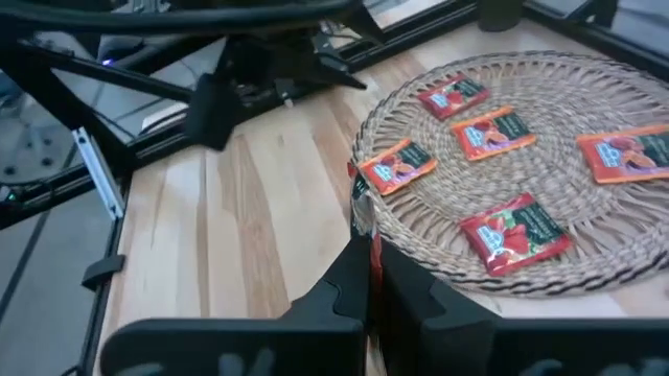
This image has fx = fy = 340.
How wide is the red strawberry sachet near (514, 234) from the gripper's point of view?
0.074 metres
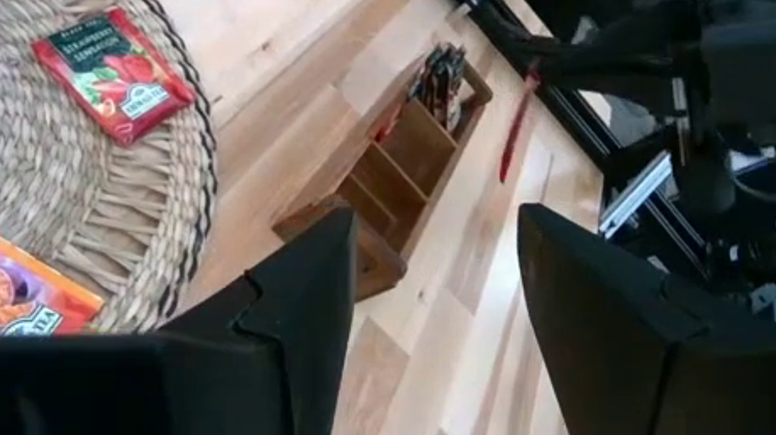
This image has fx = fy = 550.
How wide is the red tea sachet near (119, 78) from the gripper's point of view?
0.075 metres
